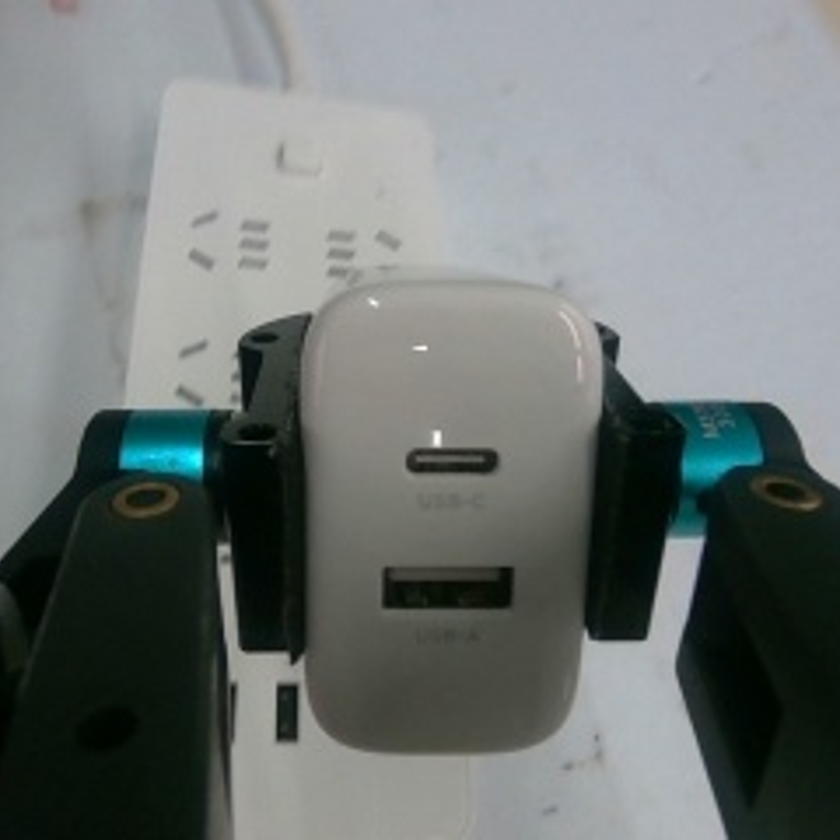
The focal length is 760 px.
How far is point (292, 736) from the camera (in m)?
0.167
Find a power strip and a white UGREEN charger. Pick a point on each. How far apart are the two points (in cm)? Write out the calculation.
Power strip: pixel (295, 183), depth ≈ 22.8 cm
White UGREEN charger: pixel (449, 390), depth ≈ 8.7 cm
Offset across the image ≈ 7.4 cm
Depth offset = 22.8 − 8.7 = 14.1 cm
Distance = √(offset across the image² + depth offset²) = √(7.4² + 14.1²) = 15.9 cm
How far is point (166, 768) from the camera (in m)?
0.048
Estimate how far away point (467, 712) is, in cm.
9.5
